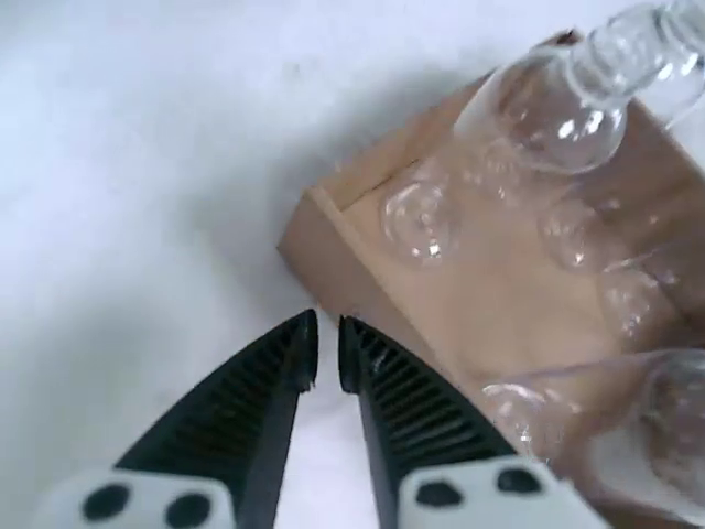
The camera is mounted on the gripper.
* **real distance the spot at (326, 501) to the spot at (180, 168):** 14.0 centimeters
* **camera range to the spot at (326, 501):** 17.5 centimeters
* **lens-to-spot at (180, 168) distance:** 20.2 centimeters
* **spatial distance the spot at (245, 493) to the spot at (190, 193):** 14.8 centimeters
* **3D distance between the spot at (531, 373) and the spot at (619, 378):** 4.7 centimeters
